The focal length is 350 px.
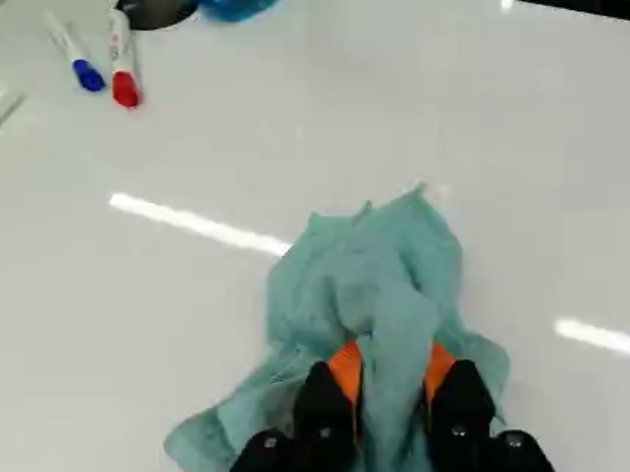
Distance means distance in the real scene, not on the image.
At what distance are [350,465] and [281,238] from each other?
0.165 meters

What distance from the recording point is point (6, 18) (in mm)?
465

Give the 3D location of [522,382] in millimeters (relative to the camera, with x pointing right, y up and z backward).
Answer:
(116, -82, -170)

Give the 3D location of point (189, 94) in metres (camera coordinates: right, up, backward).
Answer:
(-0.102, 0.117, -0.348)

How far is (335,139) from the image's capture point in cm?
29.3

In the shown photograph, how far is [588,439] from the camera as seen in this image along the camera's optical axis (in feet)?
0.481

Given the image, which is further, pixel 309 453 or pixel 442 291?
pixel 442 291

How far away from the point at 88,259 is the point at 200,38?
236 mm

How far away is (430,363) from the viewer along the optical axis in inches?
5.40

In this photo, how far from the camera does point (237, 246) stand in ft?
0.841

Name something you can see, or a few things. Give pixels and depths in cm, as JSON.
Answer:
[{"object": "green towel", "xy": [405, 265], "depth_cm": 18.2}, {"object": "red marker", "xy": [124, 59], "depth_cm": 36.7}, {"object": "table", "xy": [611, 440], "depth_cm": 14.3}]

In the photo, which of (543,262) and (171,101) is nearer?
(543,262)

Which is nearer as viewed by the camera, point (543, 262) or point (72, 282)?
point (543, 262)

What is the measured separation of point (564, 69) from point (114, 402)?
418mm

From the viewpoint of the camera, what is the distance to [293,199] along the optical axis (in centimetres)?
26.9

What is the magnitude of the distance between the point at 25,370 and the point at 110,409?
6.4 cm

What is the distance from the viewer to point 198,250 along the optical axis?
26.0cm

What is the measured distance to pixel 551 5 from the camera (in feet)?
1.149
